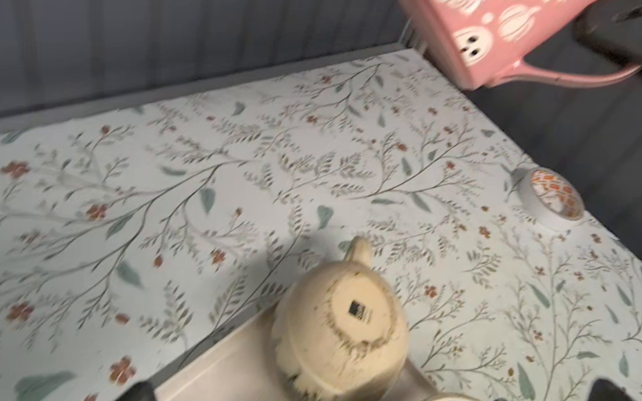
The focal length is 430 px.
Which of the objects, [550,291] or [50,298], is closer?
[50,298]

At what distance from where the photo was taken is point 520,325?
18.01 inches

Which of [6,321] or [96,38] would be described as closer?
[6,321]

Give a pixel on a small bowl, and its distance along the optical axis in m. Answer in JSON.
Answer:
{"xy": [549, 194], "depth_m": 0.586}

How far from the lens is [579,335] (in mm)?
473

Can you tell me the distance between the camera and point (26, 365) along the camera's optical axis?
32.0 centimetres

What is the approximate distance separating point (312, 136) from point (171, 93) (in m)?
0.168

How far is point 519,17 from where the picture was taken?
0.663 ft

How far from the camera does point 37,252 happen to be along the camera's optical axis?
363 millimetres

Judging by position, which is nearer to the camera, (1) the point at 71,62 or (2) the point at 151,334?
(2) the point at 151,334

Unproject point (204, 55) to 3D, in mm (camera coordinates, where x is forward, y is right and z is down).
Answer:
(533, -139, -167)

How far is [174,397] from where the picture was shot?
327 mm

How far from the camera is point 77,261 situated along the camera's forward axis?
14.49 inches

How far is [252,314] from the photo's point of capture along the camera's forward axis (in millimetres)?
381

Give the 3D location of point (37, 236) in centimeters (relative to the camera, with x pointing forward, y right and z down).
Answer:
(37.0, -21.9, 2.4)

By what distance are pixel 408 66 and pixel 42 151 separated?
0.524 m

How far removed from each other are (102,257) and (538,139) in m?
0.637

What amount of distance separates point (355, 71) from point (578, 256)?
40.2 centimetres
